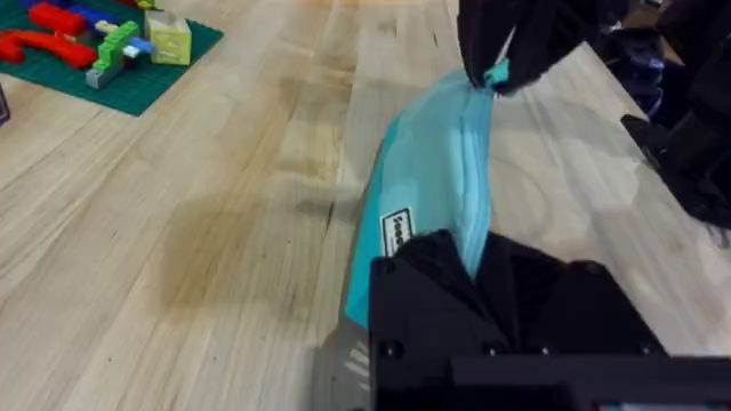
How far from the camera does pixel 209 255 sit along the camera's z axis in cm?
23.5

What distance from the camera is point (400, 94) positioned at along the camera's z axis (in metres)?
0.437

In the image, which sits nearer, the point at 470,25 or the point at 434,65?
the point at 470,25

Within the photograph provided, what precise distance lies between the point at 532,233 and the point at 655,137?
12.96 inches

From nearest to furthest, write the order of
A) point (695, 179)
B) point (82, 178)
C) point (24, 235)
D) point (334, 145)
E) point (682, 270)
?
point (24, 235) < point (82, 178) < point (334, 145) < point (682, 270) < point (695, 179)

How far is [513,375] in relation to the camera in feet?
0.327

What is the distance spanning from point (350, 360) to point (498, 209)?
0.644 feet

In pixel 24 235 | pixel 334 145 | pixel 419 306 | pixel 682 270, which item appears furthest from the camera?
pixel 682 270

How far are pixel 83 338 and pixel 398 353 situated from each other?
150 millimetres

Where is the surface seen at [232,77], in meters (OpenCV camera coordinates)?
(-0.114, -0.117, 0.365)

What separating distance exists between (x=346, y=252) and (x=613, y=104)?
557mm

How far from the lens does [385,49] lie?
50.6 cm

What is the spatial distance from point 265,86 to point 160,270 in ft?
0.684

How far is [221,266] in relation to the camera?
0.760 ft

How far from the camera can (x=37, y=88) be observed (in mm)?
285

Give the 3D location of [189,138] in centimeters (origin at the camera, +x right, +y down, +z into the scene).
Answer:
(-12.3, -5.1, 29.6)

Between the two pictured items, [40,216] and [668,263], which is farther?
[668,263]

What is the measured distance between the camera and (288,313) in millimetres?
225

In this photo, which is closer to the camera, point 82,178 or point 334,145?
point 82,178

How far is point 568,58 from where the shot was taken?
0.708m

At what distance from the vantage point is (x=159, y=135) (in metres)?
0.289

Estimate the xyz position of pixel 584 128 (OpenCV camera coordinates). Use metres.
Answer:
(0.279, -0.102, 0.523)

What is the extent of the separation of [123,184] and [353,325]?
0.161 meters
